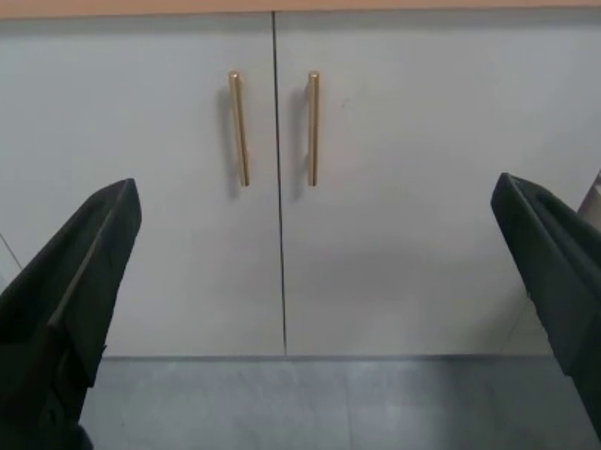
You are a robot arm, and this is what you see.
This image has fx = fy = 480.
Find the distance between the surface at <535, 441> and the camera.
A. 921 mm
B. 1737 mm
A
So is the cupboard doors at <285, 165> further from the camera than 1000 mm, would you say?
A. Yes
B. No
B
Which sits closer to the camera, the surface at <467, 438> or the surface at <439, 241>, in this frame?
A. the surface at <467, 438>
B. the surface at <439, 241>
B
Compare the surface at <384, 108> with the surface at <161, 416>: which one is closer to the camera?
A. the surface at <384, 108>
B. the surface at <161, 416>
A
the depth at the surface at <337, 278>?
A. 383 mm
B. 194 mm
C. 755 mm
C
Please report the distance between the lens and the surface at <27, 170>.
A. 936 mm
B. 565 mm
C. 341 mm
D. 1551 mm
B
